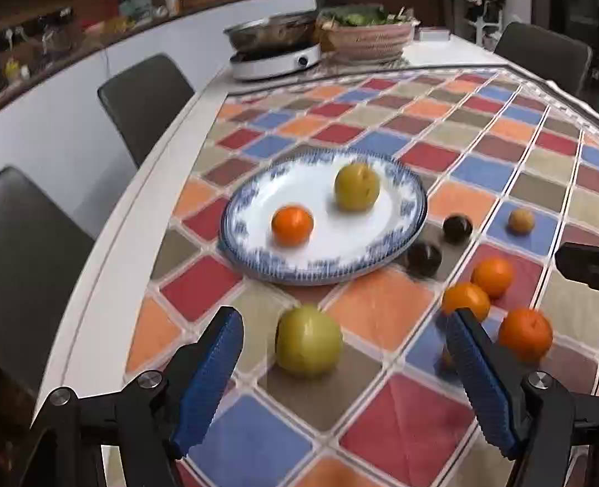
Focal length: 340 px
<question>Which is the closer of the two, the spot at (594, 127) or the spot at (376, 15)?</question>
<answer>the spot at (594, 127)</answer>
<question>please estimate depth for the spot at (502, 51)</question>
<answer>76.3cm</answer>
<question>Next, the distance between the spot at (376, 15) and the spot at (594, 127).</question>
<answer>67.8cm</answer>
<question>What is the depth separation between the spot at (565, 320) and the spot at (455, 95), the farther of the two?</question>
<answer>34.3cm</answer>
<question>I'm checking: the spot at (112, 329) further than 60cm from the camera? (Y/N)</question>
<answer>N</answer>
